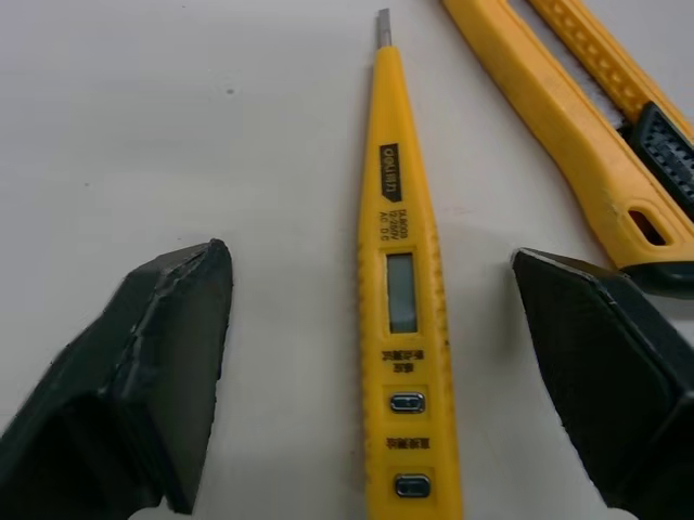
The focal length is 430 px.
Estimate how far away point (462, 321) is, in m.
0.097
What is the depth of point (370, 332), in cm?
8.7
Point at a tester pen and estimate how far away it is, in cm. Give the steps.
Position in the image: (399, 291)
Edge pixels: (359, 267), (440, 264)
Size in the image = √((440 − 359)² + (267 − 264)²) = 81 px
True size ≈ 1.7 cm
Depth = focal length × true size ÷ size in the image = 430 × 1.7 ÷ 81 = 9.0 cm
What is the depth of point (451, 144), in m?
0.115
